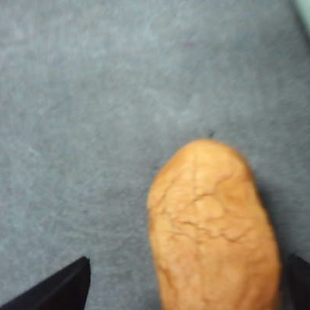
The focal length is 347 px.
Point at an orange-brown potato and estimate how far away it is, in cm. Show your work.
Pixel: (214, 247)
Endpoints: (154, 261), (276, 241)
Size in pixels = sqrt((276 - 154)^2 + (261 - 241)^2) = 124 px
Actual size: about 4.7 cm
Distance = focal length * actual size / size in pixels = 347 * 4.7 / 124 = 13.2 cm
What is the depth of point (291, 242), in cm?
17.3
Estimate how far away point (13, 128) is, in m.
0.20
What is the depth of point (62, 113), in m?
0.20
